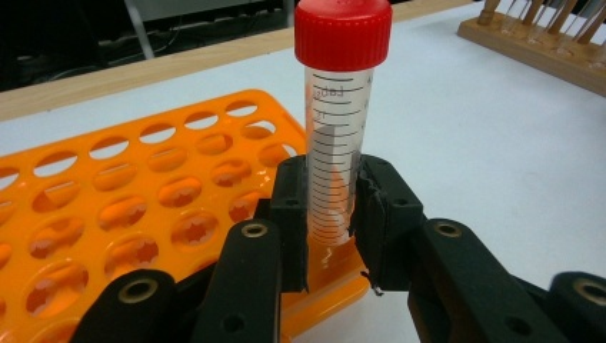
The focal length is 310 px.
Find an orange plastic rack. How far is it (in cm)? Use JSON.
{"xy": [127, 196], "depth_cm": 12.6}
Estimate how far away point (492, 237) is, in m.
0.169
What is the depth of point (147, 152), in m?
0.145
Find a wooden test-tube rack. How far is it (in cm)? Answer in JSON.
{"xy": [566, 66], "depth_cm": 28.4}
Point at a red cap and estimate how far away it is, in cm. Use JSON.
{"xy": [342, 26], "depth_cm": 5.6}
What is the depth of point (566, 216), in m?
0.179
